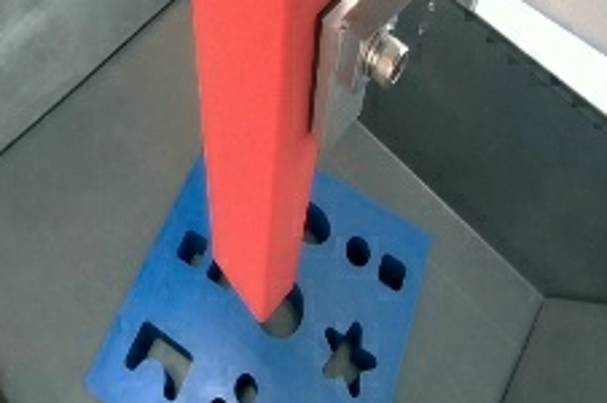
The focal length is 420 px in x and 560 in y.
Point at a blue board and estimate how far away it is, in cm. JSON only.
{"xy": [232, 398], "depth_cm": 33.8}
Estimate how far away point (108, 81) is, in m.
0.521
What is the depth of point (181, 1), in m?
0.575
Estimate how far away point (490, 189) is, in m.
0.422
